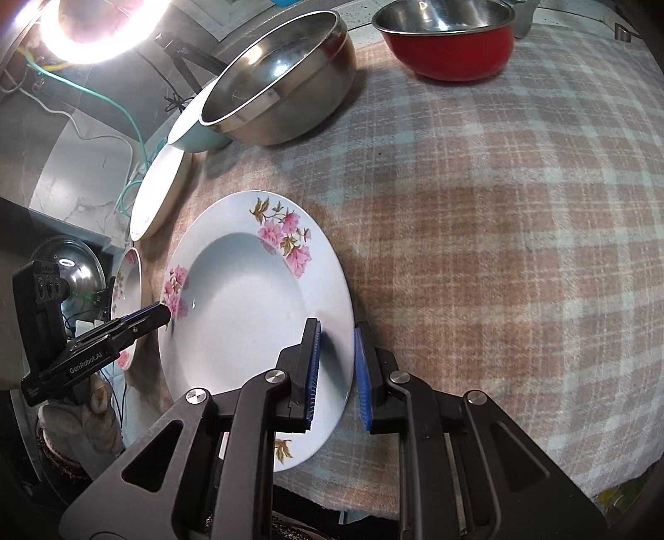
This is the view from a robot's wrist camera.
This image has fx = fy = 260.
Q: Depth to the checked cloth located at (518, 207), please. Give it in mm. Return JSON.
A: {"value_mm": 115}
Q: If you measured straight from the surface at (268, 222) to the checked cloth located at (518, 207) with a ruler, what would you get? Give it in mm. Return JSON.
A: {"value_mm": 153}
Q: Between the surface at (398, 87) and the surface at (136, 180), which is at greater depth? Return JSON.
A: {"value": "surface at (136, 180)"}
Q: I'm trying to figure out if the surface at (168, 374) or the surface at (122, 228) is closer to the camera. Which? Return JSON.
A: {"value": "surface at (168, 374)"}
Q: Is the surface at (268, 222) located more distant from the camera compared to the surface at (475, 382)? Return JSON.
A: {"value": true}
Q: How far is the surface at (121, 182) from where the picture was taken? Give it in mm. Return JSON.
A: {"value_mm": 493}
Q: Compute the norm of the vector from the surface at (136, 180) to the surface at (122, 228). Give it in mm. Return JSON.
A: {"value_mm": 149}
